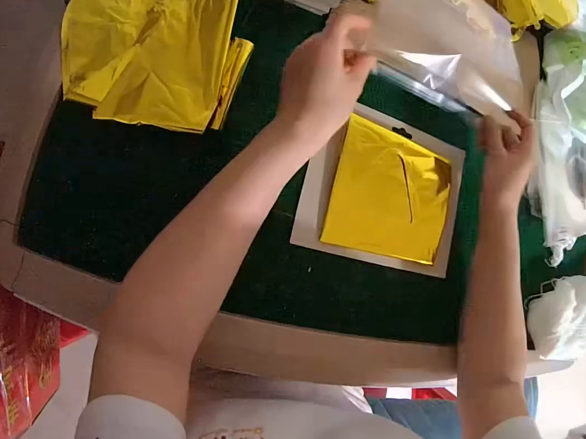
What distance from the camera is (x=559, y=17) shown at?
42.6cm

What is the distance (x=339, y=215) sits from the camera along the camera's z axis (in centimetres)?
34.0

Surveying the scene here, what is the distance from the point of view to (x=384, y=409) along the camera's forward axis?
22.00 inches

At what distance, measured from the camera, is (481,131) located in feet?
1.148

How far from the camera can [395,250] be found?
351mm

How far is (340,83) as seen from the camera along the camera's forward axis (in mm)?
257

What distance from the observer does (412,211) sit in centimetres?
35.6

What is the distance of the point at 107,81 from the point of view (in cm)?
26.8

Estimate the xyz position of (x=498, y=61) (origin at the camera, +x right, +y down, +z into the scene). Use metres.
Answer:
(0.291, -0.241, 0.403)

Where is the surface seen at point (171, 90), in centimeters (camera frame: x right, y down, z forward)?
(-11.4, -11.3, 28.3)

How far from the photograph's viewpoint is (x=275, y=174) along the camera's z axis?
0.258m

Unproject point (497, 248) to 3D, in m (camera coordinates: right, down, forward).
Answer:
(0.216, 0.032, 0.320)
